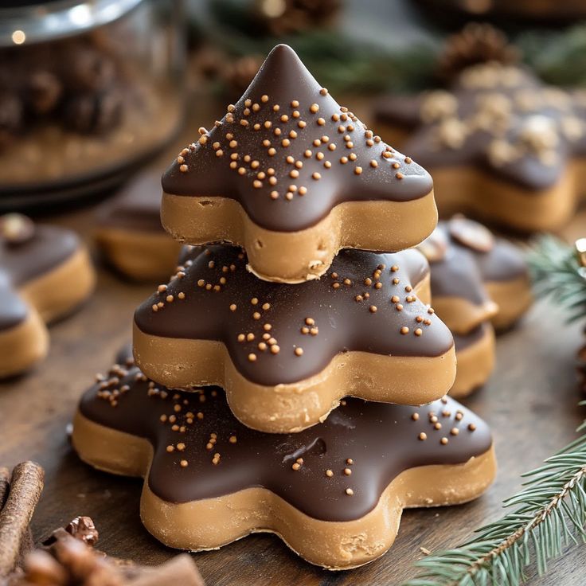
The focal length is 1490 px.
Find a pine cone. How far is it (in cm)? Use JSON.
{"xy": [474, 50], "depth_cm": 72.7}
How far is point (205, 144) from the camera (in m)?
0.457
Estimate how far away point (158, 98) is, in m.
0.708
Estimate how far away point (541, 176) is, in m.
0.643
